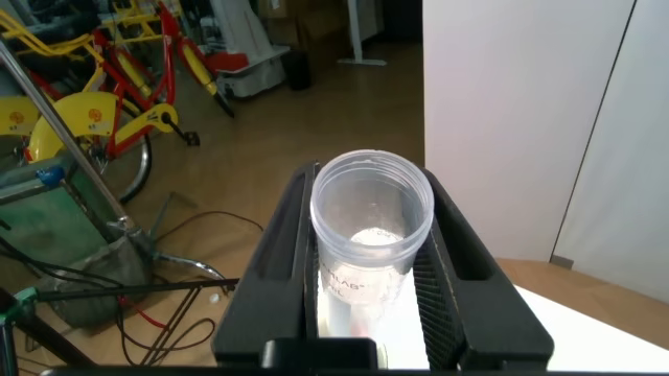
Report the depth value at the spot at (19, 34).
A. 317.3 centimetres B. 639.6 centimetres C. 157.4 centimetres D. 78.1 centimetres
C. 157.4 centimetres
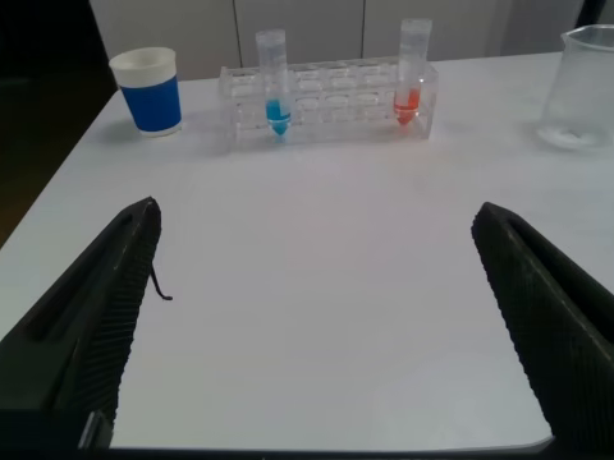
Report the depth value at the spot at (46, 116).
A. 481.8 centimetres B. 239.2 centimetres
B. 239.2 centimetres
